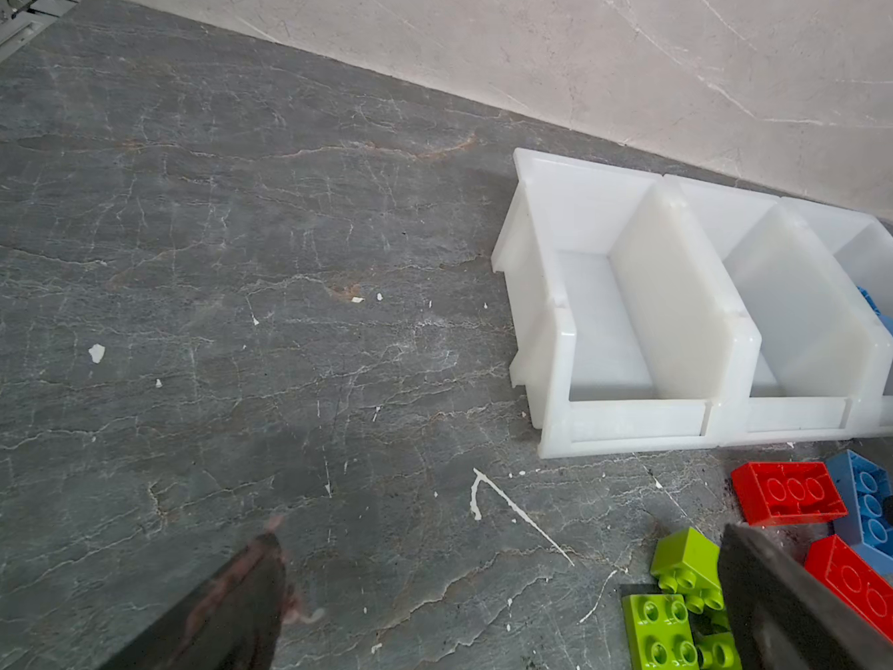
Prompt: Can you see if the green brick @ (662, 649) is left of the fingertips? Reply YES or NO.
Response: NO

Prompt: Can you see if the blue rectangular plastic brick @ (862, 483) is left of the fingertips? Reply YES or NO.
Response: NO

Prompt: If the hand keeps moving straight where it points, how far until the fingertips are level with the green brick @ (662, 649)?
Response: 62mm

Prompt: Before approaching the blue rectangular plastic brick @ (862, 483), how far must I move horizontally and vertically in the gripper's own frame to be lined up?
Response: right: 240mm; down: 143mm

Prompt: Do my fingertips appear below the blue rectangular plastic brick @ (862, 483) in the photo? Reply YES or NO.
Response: YES

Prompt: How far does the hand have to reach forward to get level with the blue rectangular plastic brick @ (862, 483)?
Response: 156mm

